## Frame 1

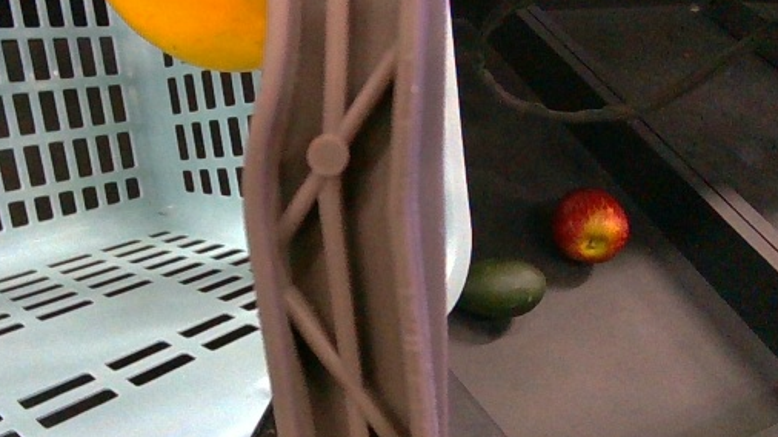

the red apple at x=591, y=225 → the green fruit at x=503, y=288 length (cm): 15.4
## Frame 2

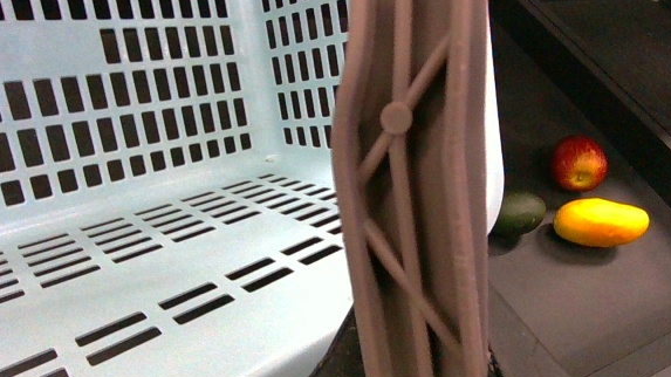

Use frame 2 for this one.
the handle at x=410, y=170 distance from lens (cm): 7.1
